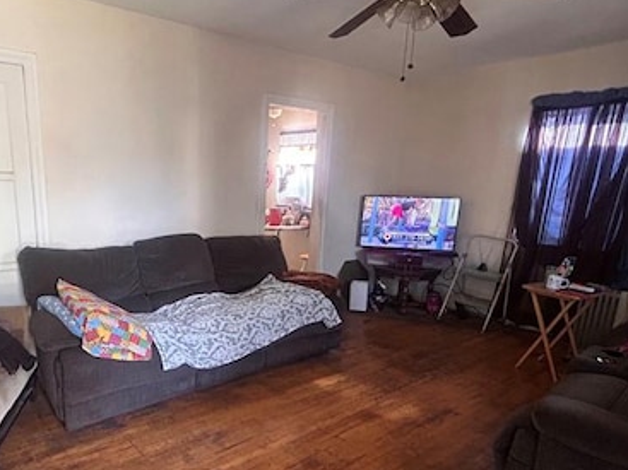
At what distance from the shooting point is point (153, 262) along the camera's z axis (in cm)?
317

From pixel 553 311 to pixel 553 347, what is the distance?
1.42 ft

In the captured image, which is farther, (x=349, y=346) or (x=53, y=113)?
(x=349, y=346)

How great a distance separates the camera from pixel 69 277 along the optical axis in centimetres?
266

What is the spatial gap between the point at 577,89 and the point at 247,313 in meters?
3.53

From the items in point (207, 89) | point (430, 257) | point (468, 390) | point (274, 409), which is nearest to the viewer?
point (274, 409)

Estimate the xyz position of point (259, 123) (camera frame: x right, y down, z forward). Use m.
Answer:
(-0.55, -0.98, 4.11)

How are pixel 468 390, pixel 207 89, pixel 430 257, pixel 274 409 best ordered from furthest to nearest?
pixel 430 257 → pixel 207 89 → pixel 468 390 → pixel 274 409

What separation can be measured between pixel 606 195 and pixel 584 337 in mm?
1211

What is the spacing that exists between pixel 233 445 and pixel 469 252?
374 cm

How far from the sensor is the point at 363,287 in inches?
193

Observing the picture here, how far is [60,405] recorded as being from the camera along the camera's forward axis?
6.57 ft

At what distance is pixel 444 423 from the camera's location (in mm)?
2616

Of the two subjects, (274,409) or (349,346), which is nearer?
(274,409)

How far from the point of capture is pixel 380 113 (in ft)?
17.4

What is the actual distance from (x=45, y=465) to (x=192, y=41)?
3148 mm

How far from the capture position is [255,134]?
4095 mm

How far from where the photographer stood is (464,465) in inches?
86.7

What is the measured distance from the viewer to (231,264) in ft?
12.1

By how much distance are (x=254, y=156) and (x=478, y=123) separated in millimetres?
2395

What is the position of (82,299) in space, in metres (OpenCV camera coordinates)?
(-1.33, 0.37, 2.27)

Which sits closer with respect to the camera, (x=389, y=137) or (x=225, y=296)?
(x=225, y=296)

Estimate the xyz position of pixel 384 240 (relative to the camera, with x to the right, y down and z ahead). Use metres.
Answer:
(0.69, 0.09, 5.06)
